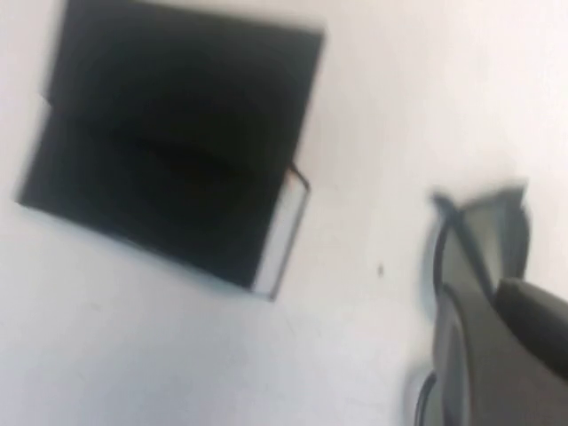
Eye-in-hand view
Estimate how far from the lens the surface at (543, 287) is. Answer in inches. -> 10.6 in
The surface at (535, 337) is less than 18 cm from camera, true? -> yes
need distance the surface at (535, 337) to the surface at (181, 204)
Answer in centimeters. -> 22.1 cm
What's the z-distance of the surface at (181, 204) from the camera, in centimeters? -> 29.5 cm
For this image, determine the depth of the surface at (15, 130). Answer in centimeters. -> 38.9 cm
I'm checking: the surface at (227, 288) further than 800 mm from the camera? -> no
